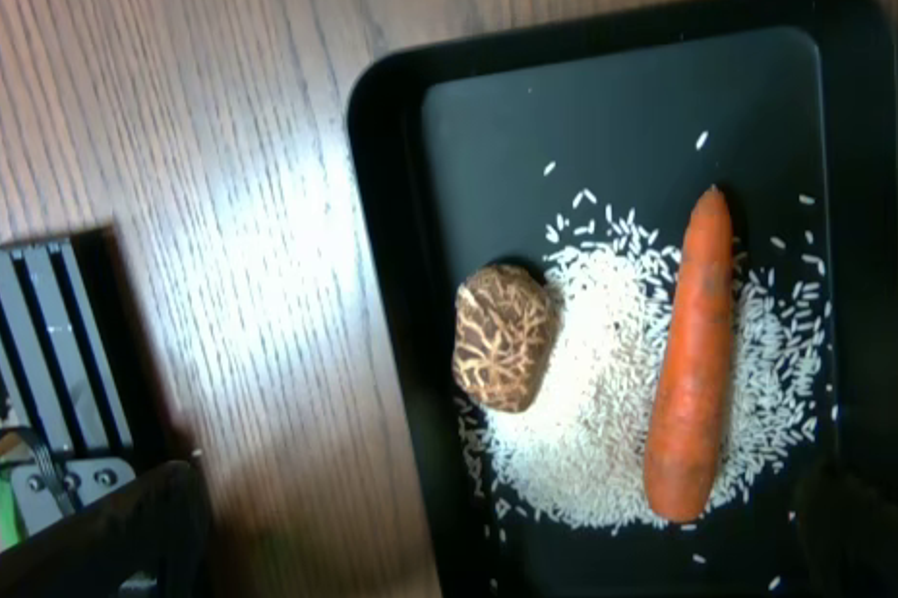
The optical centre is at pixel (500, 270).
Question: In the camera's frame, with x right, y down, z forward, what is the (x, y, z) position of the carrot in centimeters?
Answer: (7.3, 5.5, 24.8)

